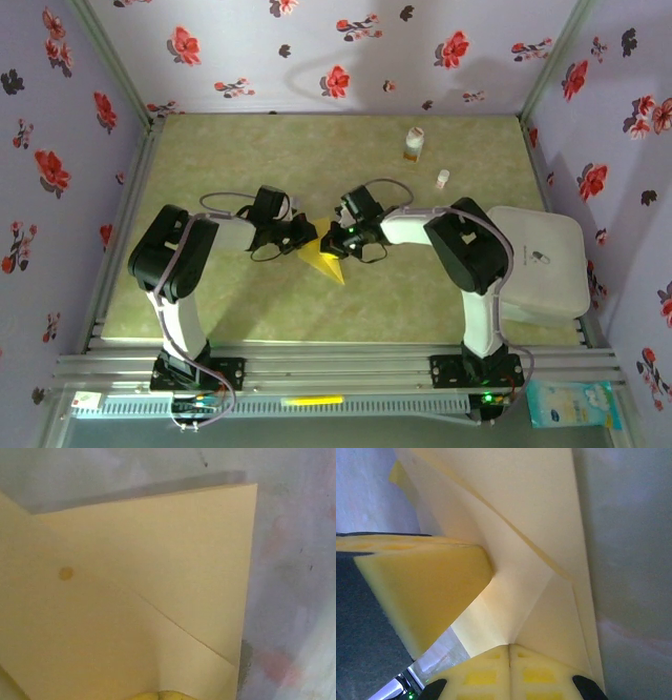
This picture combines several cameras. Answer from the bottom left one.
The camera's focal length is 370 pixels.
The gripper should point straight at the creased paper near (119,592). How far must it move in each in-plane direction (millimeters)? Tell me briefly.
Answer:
About 9 mm to the left and 31 mm up.
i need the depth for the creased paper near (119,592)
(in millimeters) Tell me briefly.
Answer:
It's about 78 mm away.
